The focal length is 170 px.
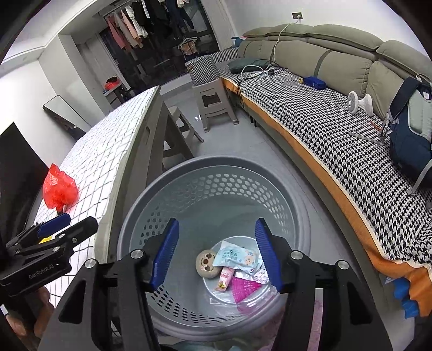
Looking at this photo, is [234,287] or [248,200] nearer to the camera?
[248,200]

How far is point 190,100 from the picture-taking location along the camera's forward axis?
2502 mm

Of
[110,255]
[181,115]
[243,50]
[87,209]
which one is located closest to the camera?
[110,255]

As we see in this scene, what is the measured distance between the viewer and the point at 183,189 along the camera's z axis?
30.7 cm

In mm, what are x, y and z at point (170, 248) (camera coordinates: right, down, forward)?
(-28, 38, 91)

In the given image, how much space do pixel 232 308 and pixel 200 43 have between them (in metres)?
4.020

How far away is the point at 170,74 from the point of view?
118.52 inches

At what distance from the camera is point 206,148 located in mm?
1505

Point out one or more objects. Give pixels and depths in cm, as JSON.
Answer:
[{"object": "basket", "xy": [151, 189], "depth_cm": 27.1}]

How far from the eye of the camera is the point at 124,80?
272.2 cm

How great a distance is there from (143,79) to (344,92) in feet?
12.290

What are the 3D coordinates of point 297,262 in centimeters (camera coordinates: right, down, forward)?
(3.8, 3.7, 6.6)

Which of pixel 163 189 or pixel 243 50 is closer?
pixel 163 189

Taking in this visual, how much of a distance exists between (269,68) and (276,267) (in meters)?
1.746

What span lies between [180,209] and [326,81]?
123.2 centimetres

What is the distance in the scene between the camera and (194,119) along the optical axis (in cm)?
194.6

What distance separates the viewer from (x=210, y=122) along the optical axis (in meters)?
1.794

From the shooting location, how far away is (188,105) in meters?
2.365
